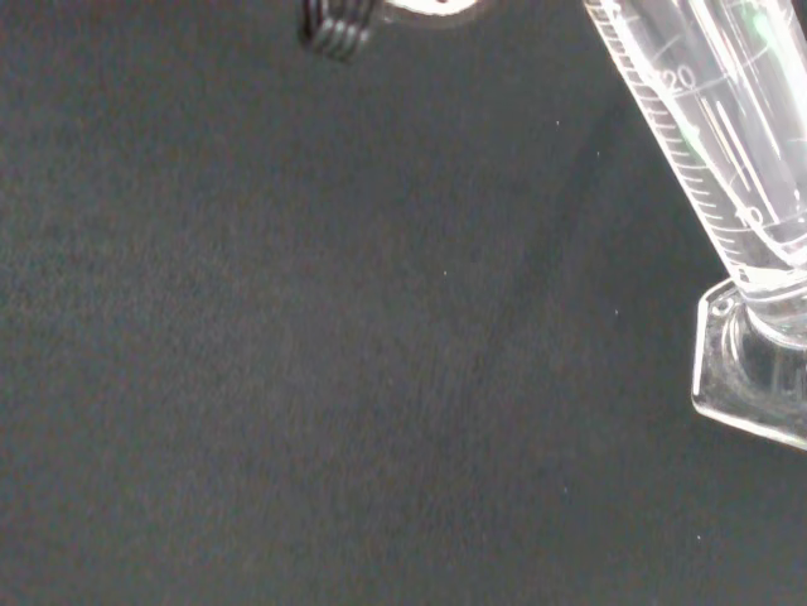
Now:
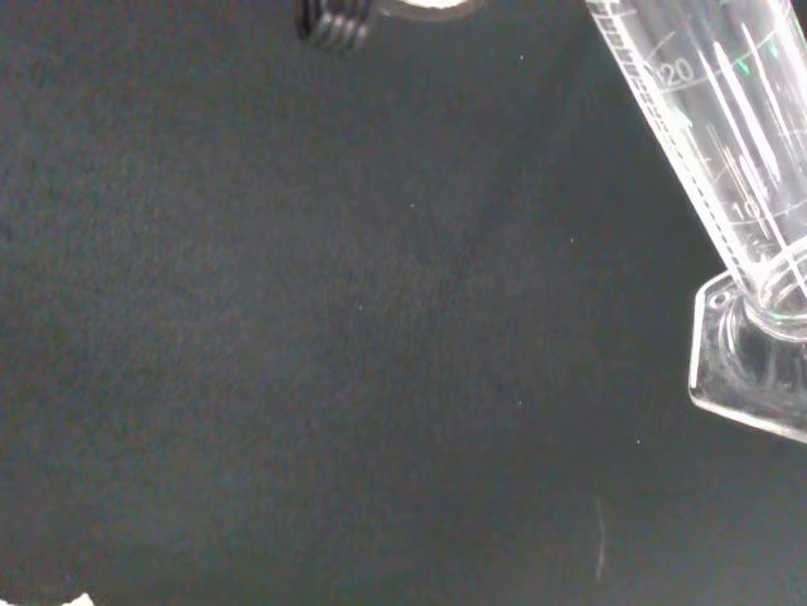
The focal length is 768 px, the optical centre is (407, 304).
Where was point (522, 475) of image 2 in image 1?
[568, 569]
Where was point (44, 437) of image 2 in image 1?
[56, 514]
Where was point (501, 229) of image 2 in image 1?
[539, 299]
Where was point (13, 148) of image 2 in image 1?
[37, 213]
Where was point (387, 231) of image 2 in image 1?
[418, 300]
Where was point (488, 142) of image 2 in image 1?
[524, 208]
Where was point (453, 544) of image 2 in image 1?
out of view
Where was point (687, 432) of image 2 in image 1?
[751, 525]
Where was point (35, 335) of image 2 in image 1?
[52, 405]
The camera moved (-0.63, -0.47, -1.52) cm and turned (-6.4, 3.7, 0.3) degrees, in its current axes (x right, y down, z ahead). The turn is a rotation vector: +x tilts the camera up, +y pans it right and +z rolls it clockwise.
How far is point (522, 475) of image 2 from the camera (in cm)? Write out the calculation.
Match in image 1: (568, 569)
Lens distortion: small
Corrected for the turn = (568, 569) rotated by (6.4, -3.7, -0.3) degrees = (514, 473)
Parallax in x = 514 - 522 = -8 px, too small to triangulate
Depth by eye ≈ 36.0 cm
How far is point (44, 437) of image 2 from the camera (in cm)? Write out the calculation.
Match in image 1: (56, 514)
Lens distortion: small
Corrected for the turn = (56, 514) rotated by (6.4, -3.7, -0.3) degrees = (5, 431)
Parallax in x = 5 - 44 = -39 px
Pixels from centre = 5 - 407 = -402 px
Depth = (focal length * move right - pixels from centre * move ahead) / parallax = (768 * (-0.63) - (-402) * (-1.52)) / (-39) = (-483.84 - 611.04) / (-39) = -1094.88 / (-39) = 28.1 cm
